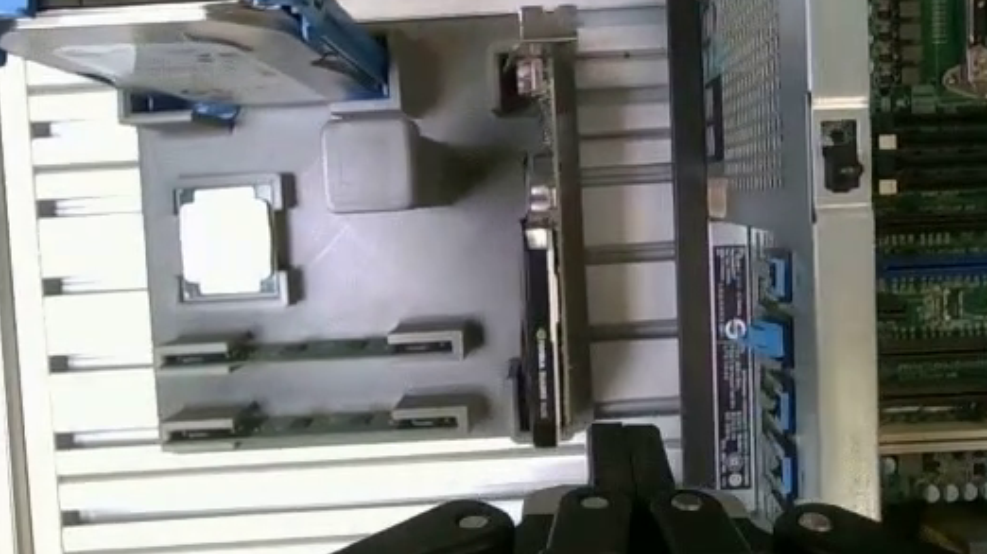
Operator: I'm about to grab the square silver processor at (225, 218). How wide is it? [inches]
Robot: 1.8 inches.
